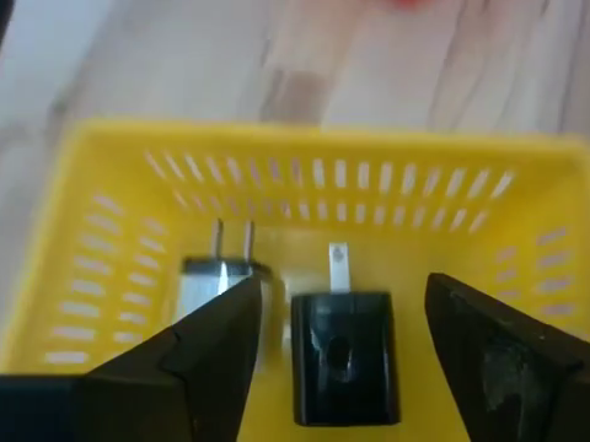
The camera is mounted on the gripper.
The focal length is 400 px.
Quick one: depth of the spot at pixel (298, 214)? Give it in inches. About 5.9 inches
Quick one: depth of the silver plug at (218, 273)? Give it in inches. About 5.1 inches
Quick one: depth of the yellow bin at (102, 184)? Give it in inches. About 5.2 inches
